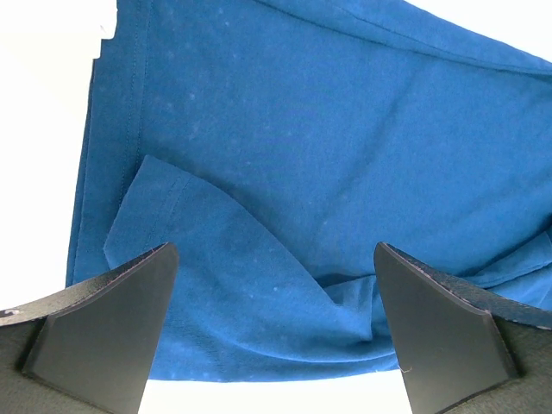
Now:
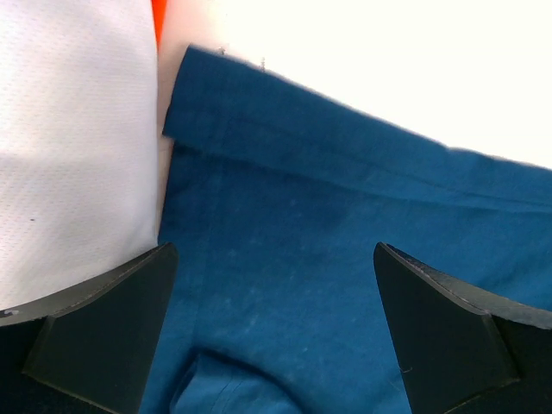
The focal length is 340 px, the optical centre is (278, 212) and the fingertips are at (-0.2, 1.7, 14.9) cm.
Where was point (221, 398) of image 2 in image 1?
[171, 195]
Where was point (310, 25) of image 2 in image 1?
out of view
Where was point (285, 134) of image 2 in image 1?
out of view
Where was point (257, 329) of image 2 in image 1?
[201, 136]
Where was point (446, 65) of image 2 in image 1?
out of view
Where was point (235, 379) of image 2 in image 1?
[184, 178]
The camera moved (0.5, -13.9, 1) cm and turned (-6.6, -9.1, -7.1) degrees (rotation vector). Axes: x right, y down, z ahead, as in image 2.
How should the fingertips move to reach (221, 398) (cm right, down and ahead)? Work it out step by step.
Match in image 1: (171, 195)
Lens distortion: small
Corrected for the turn = (171, 195) rotated by (6.6, 9.1, 7.1) degrees = (232, 147)
Shift in y = 147 - 398 = -251 px
Pixels from centre = 147 - 212 = -65 px
Depth = (focal length × move down - pixels from centre × move ahead) / shift = (340 × (-13.9) - (-65) × 1) / (-251) = (-4726 - (-65)) / (-251) = -4661 / (-251) = 18.6 cm
Right of the camera = (x - centre x) × depth / focal length = (221 - 278) × 18.6 / 340 = -3.1 cm
Down from the camera = (y - centre y) × depth / focal length = (398 - 212) × 18.6 / 340 = 10.2 cm
Offset = (right, down, depth) - fingertips = (-3.1, 10.2, 18.6) - (-0.2, 1.7, 14.9) = (-2.9, 8.5, 3.7) cm
Is that point where the fingertips would close? no
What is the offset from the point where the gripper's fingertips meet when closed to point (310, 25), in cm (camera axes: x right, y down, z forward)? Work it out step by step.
Match in image 1: out of view, so can't triangulate
Estimated depth ≈ 15.3 cm
Right of the camera = (x - centre x) × depth / focal length = (310 - 278) × 15.3 / 340 = 1.4 cm
Down from the camera = (y - centre y) × depth / focal length = (25 - 212) × 15.3 / 340 = -8.4 cm
Offset = (right, down, depth) - fingertips = (1.4, -8.4, 15.3) - (-0.2, 1.7, 14.9) = (1.6, -10.1, 0.4) cm
Is that point where the fingertips would close? no
